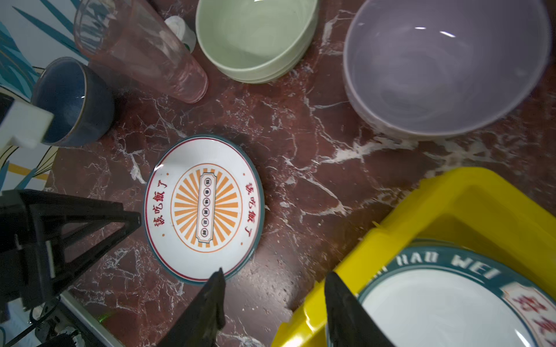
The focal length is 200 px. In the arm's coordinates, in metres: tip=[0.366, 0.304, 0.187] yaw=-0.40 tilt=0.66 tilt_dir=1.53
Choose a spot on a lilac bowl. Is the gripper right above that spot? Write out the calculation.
Lilac bowl: pixel (445, 66)
Where the gripper would land: (305, 229)
Offset right in the image ≈ 0.166 m
Offset up in the image ≈ 0.178 m
Image right, in the arm's axes = (cos(yaw), sin(yaw)) = (cos(-0.40), sin(-0.40)) = (0.921, -0.389)
Image up, in the arm's axes = (-sin(yaw), cos(yaw)) = (0.389, 0.921)
Move = offset right × image right + offset up × image up = 0.166 × (0.921, -0.389) + 0.178 × (0.389, 0.921) = (0.222, 0.099) m
Target = tip + move = (0.366, 0.304) + (0.222, 0.099) = (0.588, 0.403) m
Distance to move = √(0.222² + 0.099²) = 0.243 m
Lined up (within 0.02 m)? 0.243 ≥ 0.02, so no
